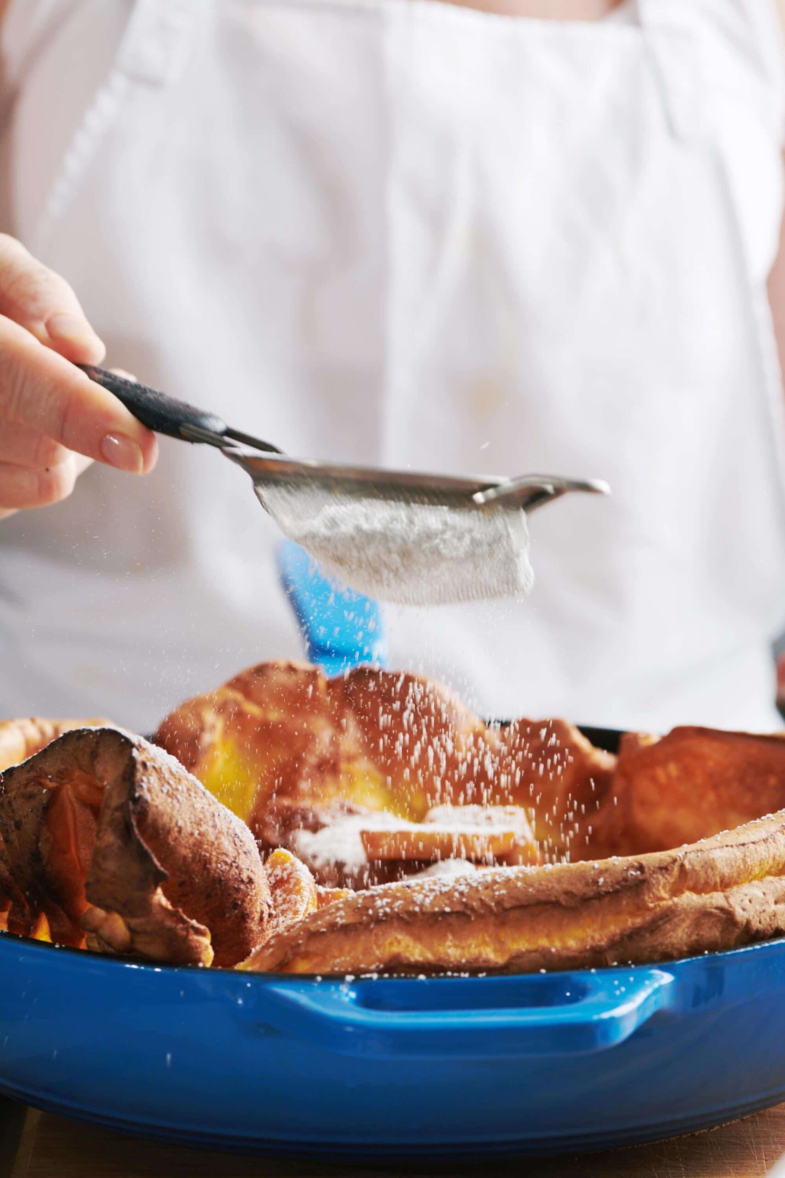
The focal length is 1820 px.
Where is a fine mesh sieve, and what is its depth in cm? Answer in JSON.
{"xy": [378, 511], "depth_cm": 56.2}
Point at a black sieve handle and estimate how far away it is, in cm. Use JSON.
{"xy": [156, 405], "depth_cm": 57.8}
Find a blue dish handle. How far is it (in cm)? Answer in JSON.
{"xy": [472, 1013], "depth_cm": 42.8}
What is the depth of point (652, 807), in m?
0.639
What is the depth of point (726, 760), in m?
0.627
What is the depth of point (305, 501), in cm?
56.5
